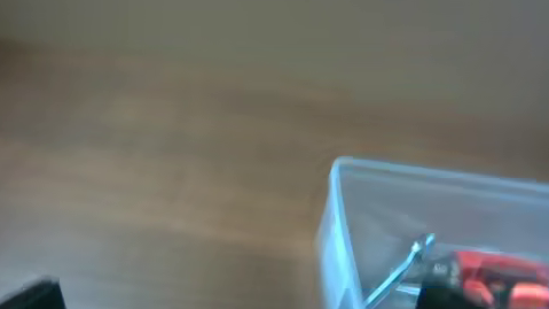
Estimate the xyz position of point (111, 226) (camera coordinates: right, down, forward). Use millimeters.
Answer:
(-172, 76, 378)

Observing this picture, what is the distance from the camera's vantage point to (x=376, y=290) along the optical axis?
0.380 m

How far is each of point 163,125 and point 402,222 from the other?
0.343m

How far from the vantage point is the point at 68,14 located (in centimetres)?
63.5

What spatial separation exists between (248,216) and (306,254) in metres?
0.078

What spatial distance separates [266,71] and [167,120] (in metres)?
0.230

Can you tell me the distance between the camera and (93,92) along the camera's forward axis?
0.568 m

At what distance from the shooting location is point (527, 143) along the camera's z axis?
2.220ft

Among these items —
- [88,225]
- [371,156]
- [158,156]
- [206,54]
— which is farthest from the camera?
[206,54]

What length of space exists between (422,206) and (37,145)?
1.543 feet

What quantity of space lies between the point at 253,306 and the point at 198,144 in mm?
246

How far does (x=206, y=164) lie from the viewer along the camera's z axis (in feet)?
1.584

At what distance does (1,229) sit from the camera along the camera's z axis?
1.146ft

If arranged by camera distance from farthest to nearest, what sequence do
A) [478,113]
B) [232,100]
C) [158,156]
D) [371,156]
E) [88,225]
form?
[478,113]
[232,100]
[371,156]
[158,156]
[88,225]

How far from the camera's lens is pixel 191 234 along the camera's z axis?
39.0 cm

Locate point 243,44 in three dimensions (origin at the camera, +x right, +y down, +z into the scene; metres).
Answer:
(-0.056, -0.194, 0.663)

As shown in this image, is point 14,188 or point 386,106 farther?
point 386,106

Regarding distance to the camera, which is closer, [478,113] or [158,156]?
[158,156]

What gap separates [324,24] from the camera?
0.638 m

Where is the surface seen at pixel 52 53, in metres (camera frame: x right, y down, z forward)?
(-0.399, -0.181, 0.638)

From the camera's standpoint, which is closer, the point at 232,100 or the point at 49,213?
the point at 49,213

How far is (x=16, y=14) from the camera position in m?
0.637

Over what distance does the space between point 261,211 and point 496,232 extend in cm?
26.9
